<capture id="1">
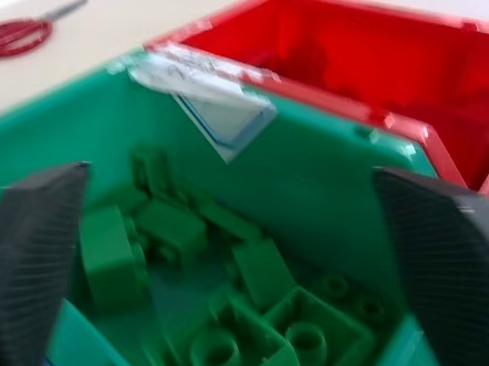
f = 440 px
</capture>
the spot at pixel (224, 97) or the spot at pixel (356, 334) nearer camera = spot at pixel (356, 334)
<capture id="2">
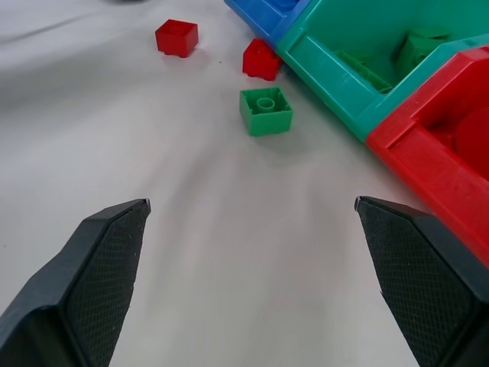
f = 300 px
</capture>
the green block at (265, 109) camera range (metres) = 0.214
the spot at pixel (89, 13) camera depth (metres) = 0.344
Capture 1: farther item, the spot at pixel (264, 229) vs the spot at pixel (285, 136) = spot at pixel (264, 229)
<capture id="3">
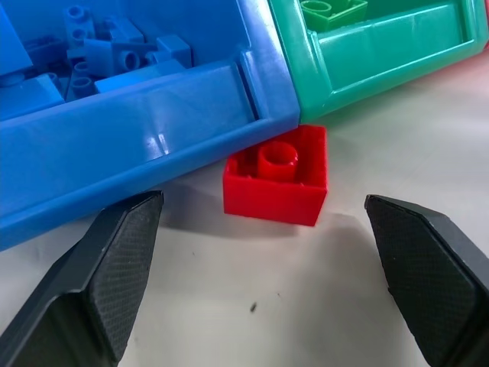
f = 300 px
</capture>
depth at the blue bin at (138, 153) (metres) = 0.075
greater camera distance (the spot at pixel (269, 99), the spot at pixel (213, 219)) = spot at pixel (213, 219)
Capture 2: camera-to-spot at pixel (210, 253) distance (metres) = 0.166
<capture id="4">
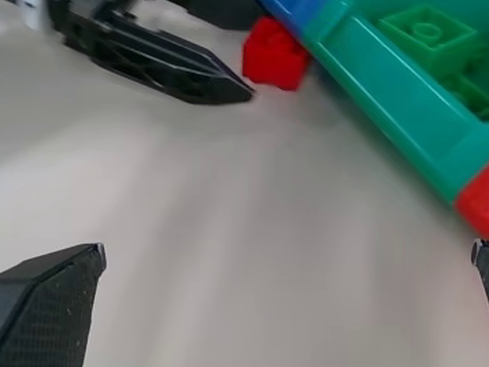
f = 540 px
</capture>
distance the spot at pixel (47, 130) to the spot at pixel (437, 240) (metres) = 0.173
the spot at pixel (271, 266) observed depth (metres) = 0.198
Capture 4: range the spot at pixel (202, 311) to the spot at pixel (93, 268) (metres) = 0.092
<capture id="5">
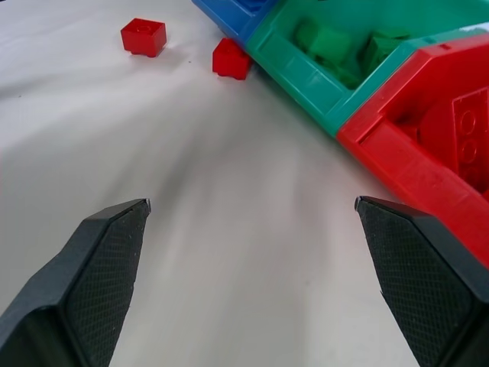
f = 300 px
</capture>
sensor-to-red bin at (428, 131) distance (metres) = 0.167
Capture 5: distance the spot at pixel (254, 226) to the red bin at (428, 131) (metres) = 0.111
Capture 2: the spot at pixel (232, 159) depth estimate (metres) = 0.208
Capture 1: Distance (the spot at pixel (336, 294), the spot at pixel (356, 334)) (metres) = 0.025
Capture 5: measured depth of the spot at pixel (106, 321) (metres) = 0.070
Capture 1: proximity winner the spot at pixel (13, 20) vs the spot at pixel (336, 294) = spot at pixel (336, 294)
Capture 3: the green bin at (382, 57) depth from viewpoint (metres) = 0.099
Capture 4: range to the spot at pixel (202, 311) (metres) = 0.182
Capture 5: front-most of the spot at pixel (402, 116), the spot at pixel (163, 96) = spot at pixel (402, 116)
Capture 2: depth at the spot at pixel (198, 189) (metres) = 0.191
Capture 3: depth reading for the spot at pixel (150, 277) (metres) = 0.091
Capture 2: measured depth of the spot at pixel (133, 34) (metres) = 0.315
